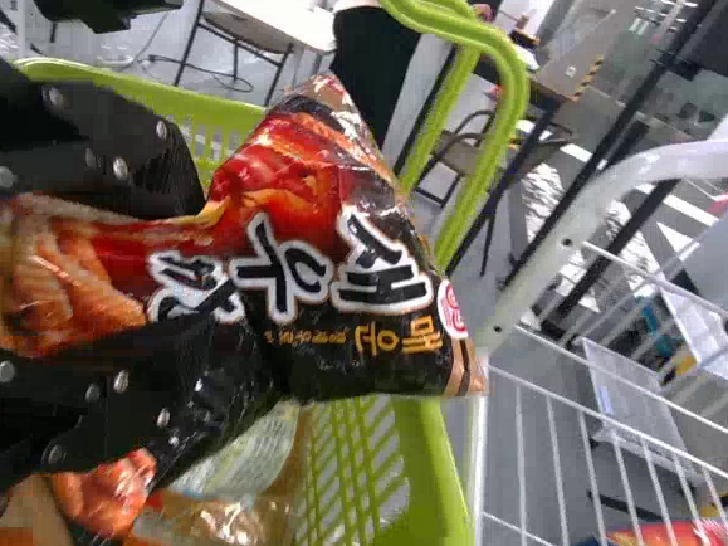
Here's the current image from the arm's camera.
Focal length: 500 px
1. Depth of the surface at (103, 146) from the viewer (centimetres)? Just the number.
12.4
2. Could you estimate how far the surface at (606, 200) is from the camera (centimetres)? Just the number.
26.2
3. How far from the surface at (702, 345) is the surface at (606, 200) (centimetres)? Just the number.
162.4
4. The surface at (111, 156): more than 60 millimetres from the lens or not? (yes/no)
Yes
